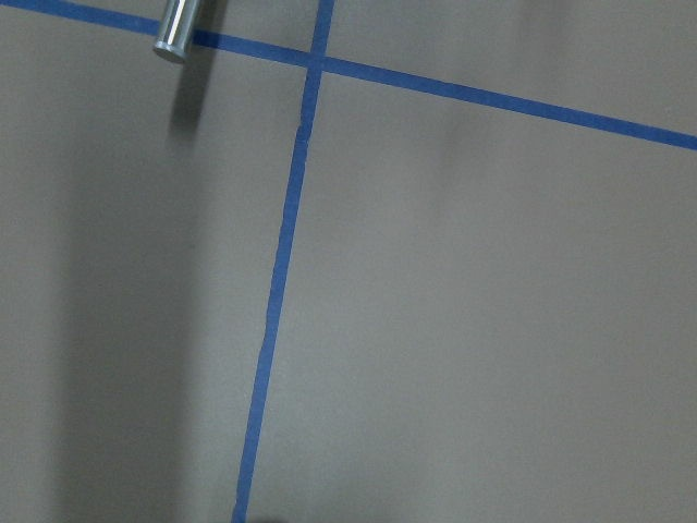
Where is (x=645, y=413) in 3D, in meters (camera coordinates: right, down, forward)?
(0.233, 0.121, 0.396)

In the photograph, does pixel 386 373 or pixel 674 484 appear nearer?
pixel 386 373

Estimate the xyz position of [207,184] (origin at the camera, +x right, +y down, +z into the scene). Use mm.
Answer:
(-97, -51, 343)

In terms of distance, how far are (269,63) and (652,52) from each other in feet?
0.908

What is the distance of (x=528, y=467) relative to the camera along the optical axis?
1.281 ft

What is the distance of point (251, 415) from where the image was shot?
14.31 inches

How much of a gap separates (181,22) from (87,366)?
234 millimetres

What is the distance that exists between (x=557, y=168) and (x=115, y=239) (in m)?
0.315

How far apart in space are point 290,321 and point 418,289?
96 millimetres

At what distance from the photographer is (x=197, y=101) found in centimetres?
33.7

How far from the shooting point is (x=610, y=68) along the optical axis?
1.192ft

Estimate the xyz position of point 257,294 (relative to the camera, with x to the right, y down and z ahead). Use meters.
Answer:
(-0.065, 0.025, 0.355)

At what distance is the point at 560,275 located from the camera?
37.6 cm

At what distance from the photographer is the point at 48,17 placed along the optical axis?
322 millimetres

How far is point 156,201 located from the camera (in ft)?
1.118

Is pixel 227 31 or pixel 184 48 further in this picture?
pixel 227 31

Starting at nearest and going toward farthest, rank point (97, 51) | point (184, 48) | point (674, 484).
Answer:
point (184, 48)
point (97, 51)
point (674, 484)

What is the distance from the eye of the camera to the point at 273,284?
0.355 metres

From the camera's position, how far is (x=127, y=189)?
0.338 meters

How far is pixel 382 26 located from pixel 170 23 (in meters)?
0.141

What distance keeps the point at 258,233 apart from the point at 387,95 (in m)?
0.131

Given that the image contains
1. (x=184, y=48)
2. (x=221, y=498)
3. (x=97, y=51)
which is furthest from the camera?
(x=221, y=498)

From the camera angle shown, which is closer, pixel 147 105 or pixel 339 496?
pixel 147 105
